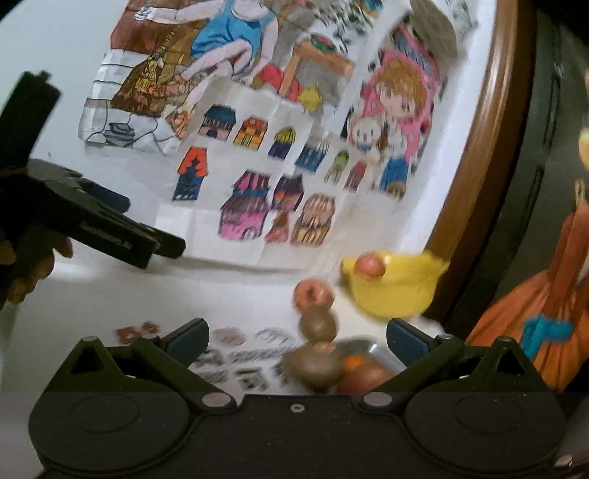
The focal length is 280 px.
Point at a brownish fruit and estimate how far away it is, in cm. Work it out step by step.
Position in the image: (317, 325)
Edge pixels: (299, 324), (336, 322)
Apparent span = sqrt((336 - 299)**2 + (324 - 322)**2) = 37 px
Real span ~ 5.2 cm
Depth = focal length * real span / apparent span = 280 * 5.2 / 37 = 39.4 cm
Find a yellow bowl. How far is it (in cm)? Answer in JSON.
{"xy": [404, 293], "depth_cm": 44.8}
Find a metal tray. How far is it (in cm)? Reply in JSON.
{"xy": [359, 345], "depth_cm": 39.9}
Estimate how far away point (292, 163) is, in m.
0.417
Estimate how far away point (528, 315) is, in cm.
65.0
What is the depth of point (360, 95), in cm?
42.1
